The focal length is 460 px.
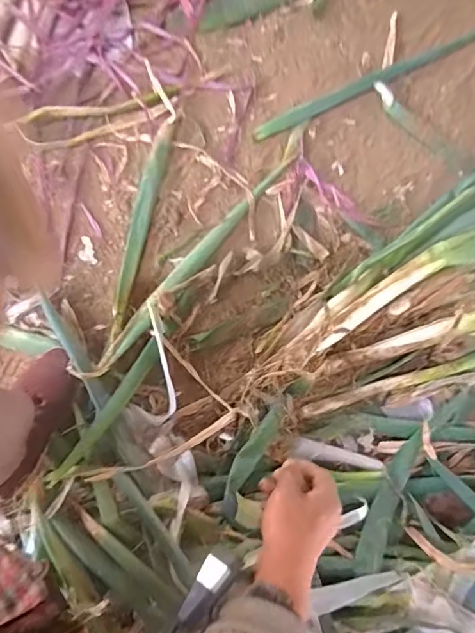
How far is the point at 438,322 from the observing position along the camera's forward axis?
2.290 feet

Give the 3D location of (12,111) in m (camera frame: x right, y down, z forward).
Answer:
(-0.390, -0.348, 0.836)

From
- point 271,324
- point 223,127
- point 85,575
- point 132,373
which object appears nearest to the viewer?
point 85,575

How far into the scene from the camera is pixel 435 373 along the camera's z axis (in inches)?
28.30

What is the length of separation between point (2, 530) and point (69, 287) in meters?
0.37

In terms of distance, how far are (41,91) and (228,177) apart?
351 mm

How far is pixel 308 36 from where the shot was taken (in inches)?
35.49

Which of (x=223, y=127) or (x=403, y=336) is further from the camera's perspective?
(x=223, y=127)

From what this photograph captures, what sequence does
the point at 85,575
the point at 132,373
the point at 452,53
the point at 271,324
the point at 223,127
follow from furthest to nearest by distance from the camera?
the point at 452,53
the point at 223,127
the point at 271,324
the point at 132,373
the point at 85,575

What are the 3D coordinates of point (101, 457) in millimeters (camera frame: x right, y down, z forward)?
(-198, 207, 639)

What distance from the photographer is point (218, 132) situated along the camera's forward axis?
822 mm

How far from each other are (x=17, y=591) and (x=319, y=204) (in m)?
0.69

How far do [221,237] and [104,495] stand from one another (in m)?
0.43

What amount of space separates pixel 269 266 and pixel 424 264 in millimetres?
230

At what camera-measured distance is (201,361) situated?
71.9cm

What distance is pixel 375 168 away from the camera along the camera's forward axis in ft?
2.76

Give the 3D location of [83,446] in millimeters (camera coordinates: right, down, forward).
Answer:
(-212, 180, 605)

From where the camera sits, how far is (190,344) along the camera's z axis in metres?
0.72

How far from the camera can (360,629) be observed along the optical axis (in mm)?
523

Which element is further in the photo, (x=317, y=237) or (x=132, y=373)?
(x=317, y=237)

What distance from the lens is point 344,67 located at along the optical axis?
2.929 ft

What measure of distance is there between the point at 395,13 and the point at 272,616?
997 mm

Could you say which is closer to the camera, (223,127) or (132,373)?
(132,373)
